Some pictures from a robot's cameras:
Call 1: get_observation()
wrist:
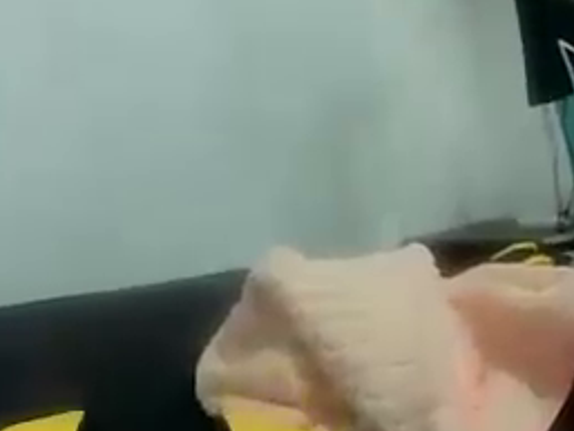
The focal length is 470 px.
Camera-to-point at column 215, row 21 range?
Roughly 819mm.
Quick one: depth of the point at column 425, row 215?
Roughly 1417mm.
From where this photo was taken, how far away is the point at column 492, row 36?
Roughly 2041mm.
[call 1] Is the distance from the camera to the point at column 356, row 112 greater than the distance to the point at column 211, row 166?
Yes.
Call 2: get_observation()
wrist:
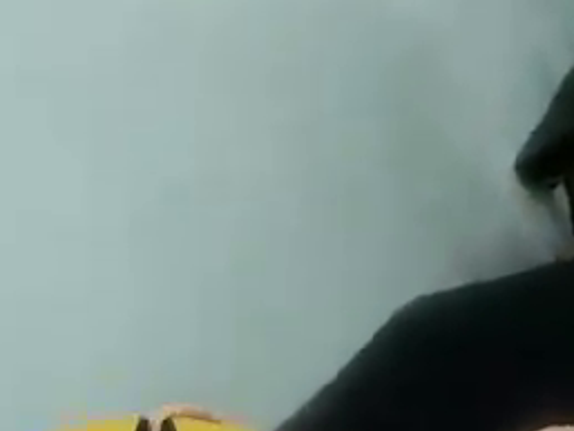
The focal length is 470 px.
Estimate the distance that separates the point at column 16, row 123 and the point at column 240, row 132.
Roughly 372mm.
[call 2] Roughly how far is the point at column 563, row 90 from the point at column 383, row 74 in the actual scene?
Roughly 1012mm.
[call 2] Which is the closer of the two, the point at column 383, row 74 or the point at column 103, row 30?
The point at column 103, row 30.
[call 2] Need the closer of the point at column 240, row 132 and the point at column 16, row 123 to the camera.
The point at column 16, row 123.
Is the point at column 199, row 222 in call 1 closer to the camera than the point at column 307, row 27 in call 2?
Yes.
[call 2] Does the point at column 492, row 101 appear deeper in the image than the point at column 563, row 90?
No.
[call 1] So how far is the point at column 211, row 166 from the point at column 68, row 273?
Roughly 313mm.
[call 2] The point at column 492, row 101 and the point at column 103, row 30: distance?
Roughly 1047mm.
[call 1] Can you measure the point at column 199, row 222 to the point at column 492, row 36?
Roughly 1925mm.
